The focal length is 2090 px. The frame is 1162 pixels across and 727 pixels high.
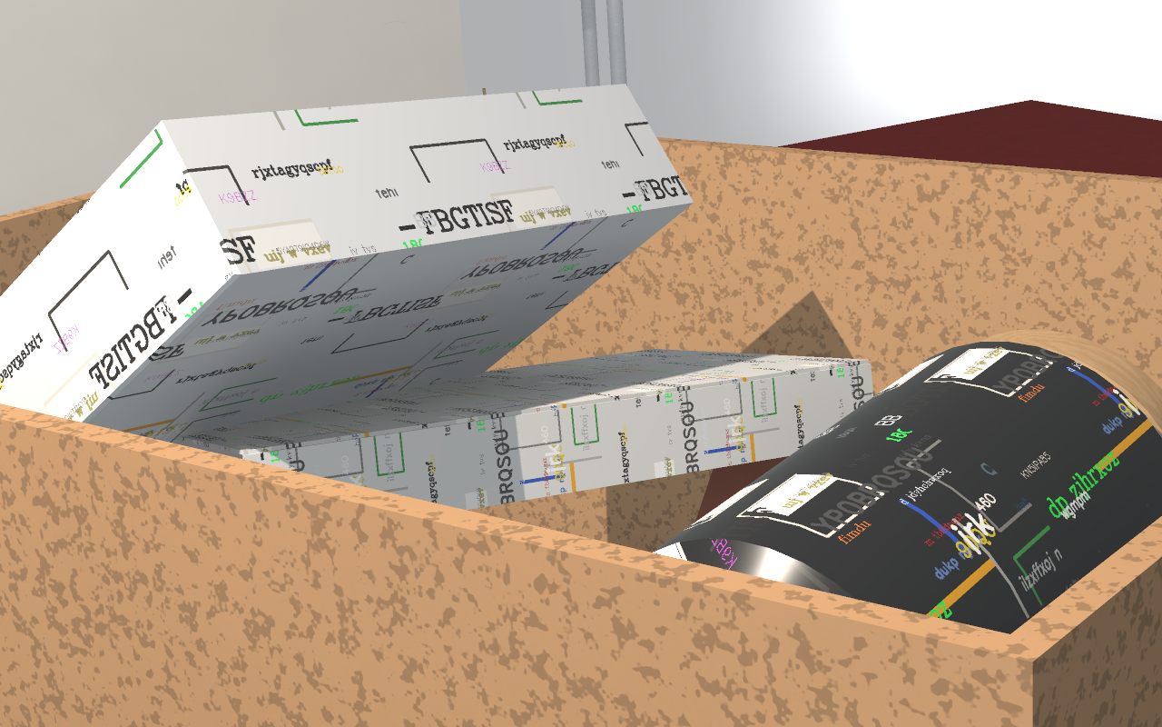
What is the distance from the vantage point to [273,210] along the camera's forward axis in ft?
1.50

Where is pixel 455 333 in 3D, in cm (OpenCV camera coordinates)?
(-3.4, -0.8, 56.8)

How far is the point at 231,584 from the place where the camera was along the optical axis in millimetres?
397

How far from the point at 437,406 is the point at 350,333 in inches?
1.33

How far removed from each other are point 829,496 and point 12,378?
0.20m

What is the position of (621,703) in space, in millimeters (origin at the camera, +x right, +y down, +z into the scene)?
(7, 56, 342)

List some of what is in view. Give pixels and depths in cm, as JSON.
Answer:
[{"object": "box", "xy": [328, 255], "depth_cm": 46.1}]

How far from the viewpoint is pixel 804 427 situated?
0.55m

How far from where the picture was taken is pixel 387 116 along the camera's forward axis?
500mm

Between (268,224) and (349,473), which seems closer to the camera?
(268,224)

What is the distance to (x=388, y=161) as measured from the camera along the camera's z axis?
49.1 centimetres

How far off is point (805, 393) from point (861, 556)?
153mm

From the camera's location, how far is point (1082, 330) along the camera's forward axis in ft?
1.97

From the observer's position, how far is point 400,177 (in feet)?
1.61

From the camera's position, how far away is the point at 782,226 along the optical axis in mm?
654

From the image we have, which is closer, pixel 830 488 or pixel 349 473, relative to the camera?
pixel 830 488

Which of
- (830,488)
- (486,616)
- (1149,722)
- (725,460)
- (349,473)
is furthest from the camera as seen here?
(725,460)

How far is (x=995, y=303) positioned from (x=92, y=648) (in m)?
0.30
